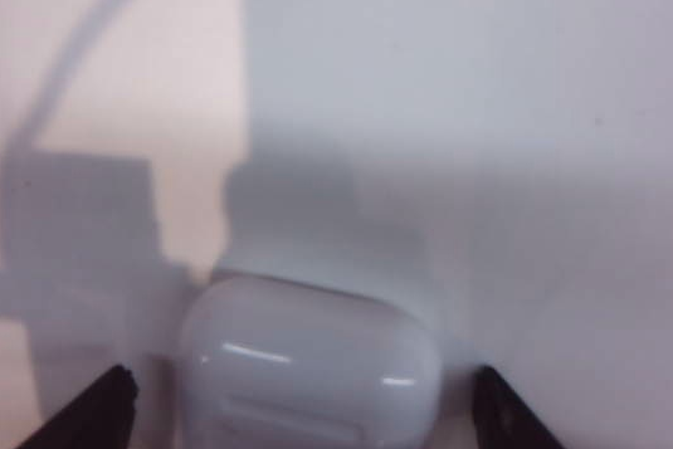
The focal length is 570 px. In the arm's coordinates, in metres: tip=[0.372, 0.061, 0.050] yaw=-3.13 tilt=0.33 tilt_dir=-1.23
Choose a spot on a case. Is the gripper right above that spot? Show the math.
Case: pixel (310, 382)
Going straight down, the gripper lands at: (307, 389)
Gap right in the picture ~ 0.002 m
Gap up in the picture ~ 0.006 m
Picture right, in the arm's axes = (cos(yaw), sin(yaw)) = (cos(-3.13), sin(-3.13)) = (-1.000, -0.012)
Picture up, in the arm's axes = (-sin(yaw), cos(yaw)) = (0.012, -1.000)
Move = gap right * picture right + gap up * picture up = 0.002 * (-1.000, -0.012) + 0.006 * (0.012, -1.000) = (-0.002, -0.006) m
New position = tip + move = (0.372, 0.061) + (-0.002, -0.006) = (0.370, 0.055) m
Distance to move = sqrt((-0.002)**2 + (-0.006)**2) = 0.006 m
Lined up (within 0.02 m)? 0.006 < 0.02, so yes
